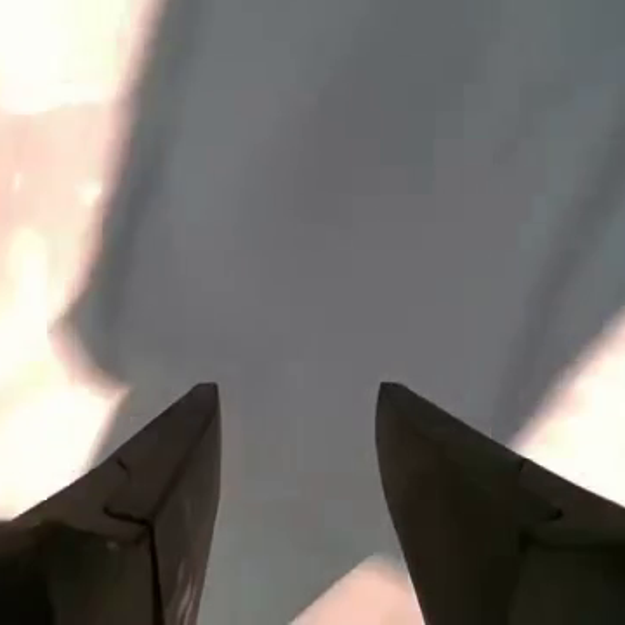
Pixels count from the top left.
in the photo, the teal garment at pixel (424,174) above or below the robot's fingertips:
above
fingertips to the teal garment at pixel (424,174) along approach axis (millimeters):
142
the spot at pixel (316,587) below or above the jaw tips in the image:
below
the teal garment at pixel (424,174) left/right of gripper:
right
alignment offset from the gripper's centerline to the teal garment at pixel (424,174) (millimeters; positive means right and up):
[64, 28]
